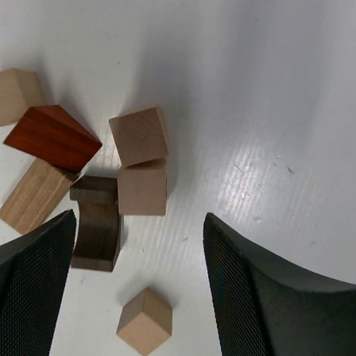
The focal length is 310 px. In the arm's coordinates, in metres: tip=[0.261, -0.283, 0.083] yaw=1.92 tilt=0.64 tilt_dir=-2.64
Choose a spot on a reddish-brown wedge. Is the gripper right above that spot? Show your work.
Reddish-brown wedge: at (53, 137)
Going straight down, the gripper lands at: (149, 192)
Error right in the image ~ -0.062 m
Error up in the image ~ 0.032 m
Image right, in the arm's axes = (cos(yaw), sin(yaw)) = (cos(1.92), sin(1.92)) = (-0.342, 0.940)
Image up, in the arm's axes = (-sin(yaw), cos(yaw)) = (-0.940, -0.342)
Move = error right * image right + error up * image up = -0.062 * (-0.342, 0.940) + 0.032 * (-0.940, -0.342) = (-0.009, -0.069) m
New position = tip + move = (0.261, -0.283) + (-0.009, -0.069) = (0.252, -0.352) m
Length of the move = sqrt((-0.009)**2 + (-0.069)**2) = 0.070 m
Lined up (within 0.02 m)? 0.070 >= 0.02, so no
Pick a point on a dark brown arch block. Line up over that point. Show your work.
Dark brown arch block: at (97, 223)
Going straight down, the gripper lands at: (149, 192)
Error right in the image ~ -0.040 m
Error up in the image ~ -0.030 m
Image right, in the arm's axes = (cos(yaw), sin(yaw)) = (cos(1.92), sin(1.92)) = (-0.342, 0.940)
Image up, in the arm's axes = (-sin(yaw), cos(yaw)) = (-0.940, -0.342)
Move = error right * image right + error up * image up = -0.040 * (-0.342, 0.940) + (-0.030) * (-0.940, -0.342) = (0.042, -0.027) m
New position = tip + move = (0.261, -0.283) + (0.042, -0.027) = (0.303, -0.310) m
Length of the move = sqrt(0.042**2 + (-0.027)**2) = 0.050 m
Lined up before moving (within 0.02 m)? 0.050 >= 0.02, so no
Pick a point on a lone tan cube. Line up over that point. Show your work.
Lone tan cube: at (144, 321)
Going straight down, the gripper lands at: (149, 192)
Error right in the image ~ -0.003 m
Error up in the image ~ -0.097 m
Image right, in the arm's axes = (cos(yaw), sin(yaw)) = (cos(1.92), sin(1.92)) = (-0.342, 0.940)
Image up, in the arm's axes = (-sin(yaw), cos(yaw)) = (-0.940, -0.342)
Move = error right * image right + error up * image up = -0.003 * (-0.342, 0.940) + (-0.097) * (-0.940, -0.342) = (0.092, 0.030) m
New position = tip + move = (0.261, -0.283) + (0.092, 0.030) = (0.353, -0.253) m
Length of the move = sqrt(0.092**2 + 0.030**2) = 0.097 m
Lined up before moving (within 0.02 m)? 0.097 >= 0.02, so no
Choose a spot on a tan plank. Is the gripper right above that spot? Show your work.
Tan plank: at (35, 196)
Going straight down, the gripper lands at: (149, 192)
Error right in the image ~ -0.083 m
Error up in the image ~ -0.010 m
Image right, in the arm's axes = (cos(yaw), sin(yaw)) = (cos(1.92), sin(1.92)) = (-0.342, 0.940)
Image up, in the arm's axes = (-sin(yaw), cos(yaw)) = (-0.940, -0.342)
Move = error right * image right + error up * image up = -0.083 * (-0.342, 0.940) + (-0.010) * (-0.940, -0.342) = (0.038, -0.075) m
New position = tip + move = (0.261, -0.283) + (0.038, -0.075) = (0.299, -0.358) m
Length of the move = sqrt(0.038**2 + (-0.075)**2) = 0.084 m
Lined up (within 0.02 m)? 0.084 >= 0.02, so no
